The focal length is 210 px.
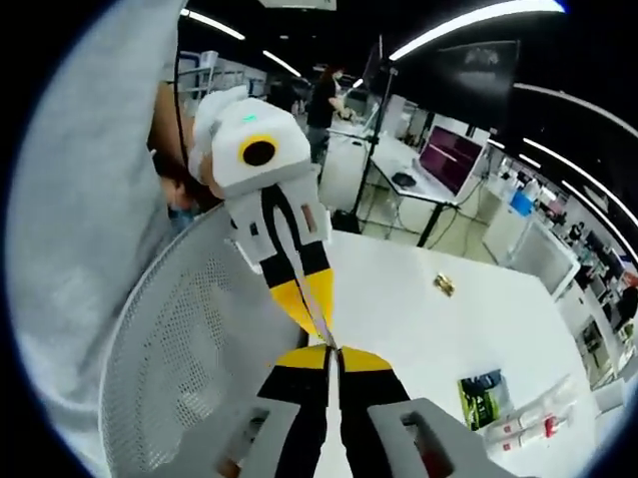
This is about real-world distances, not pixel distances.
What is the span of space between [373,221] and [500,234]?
184.3cm

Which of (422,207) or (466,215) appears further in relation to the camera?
(466,215)

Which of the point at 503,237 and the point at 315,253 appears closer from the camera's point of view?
the point at 315,253

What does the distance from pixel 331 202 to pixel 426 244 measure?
1077 millimetres

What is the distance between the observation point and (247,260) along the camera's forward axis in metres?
0.15

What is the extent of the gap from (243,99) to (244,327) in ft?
0.74

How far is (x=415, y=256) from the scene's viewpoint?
1.812ft

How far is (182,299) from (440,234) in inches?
103.50

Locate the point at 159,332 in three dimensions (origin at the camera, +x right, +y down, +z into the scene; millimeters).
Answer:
(-121, 67, 114)

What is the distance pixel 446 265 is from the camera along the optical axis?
1.806 feet

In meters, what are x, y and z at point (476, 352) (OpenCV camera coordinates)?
(0.334, 0.240, 0.312)

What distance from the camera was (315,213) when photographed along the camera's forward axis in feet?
0.54

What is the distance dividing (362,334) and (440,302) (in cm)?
22.8

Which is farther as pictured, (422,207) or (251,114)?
(422,207)

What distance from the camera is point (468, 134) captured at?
24.06 inches

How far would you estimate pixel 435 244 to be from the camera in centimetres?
206.6

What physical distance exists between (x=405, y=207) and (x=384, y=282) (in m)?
1.76

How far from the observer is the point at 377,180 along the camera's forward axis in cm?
241.2

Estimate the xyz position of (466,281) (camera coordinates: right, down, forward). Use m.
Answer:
(0.429, 0.120, 0.504)

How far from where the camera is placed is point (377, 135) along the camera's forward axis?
1.35 meters

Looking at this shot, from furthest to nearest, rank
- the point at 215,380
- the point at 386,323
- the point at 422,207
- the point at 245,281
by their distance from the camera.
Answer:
the point at 422,207 → the point at 386,323 → the point at 245,281 → the point at 215,380

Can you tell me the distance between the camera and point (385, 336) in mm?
336

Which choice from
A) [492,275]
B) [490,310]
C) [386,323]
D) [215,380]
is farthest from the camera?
[492,275]
